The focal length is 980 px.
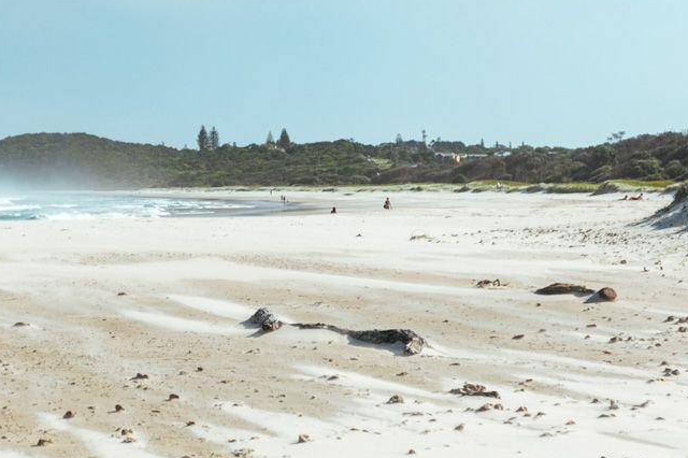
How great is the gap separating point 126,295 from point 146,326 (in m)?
2.00

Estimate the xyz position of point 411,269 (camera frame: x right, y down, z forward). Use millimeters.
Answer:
(987, 602, 14704)

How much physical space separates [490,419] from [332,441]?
1.14 meters

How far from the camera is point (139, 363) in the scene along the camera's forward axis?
8.03 m

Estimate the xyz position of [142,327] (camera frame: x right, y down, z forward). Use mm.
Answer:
(-2035, 994, 9764)

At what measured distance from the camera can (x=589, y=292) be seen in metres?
12.0

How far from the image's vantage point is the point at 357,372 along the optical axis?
307 inches

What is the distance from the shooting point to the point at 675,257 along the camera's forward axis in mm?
16830

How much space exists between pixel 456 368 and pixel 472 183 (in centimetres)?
6464

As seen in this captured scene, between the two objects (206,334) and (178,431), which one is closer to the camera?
(178,431)

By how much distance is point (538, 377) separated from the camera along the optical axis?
25.2 ft

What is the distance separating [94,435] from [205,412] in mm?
862

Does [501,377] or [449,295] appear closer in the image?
[501,377]

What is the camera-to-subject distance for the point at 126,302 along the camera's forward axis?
11.2 m

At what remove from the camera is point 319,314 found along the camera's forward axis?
34.6 ft

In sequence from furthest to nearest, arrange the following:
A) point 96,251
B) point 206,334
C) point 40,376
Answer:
point 96,251, point 206,334, point 40,376

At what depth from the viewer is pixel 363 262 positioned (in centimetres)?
1564

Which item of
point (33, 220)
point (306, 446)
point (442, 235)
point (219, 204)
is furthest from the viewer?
point (219, 204)

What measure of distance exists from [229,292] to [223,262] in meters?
3.38

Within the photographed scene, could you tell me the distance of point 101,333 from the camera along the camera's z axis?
9375 mm

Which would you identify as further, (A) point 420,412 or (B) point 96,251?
(B) point 96,251

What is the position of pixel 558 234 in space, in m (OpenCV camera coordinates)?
(4.86, 0.14, 22.89)

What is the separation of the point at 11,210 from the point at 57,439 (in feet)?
139
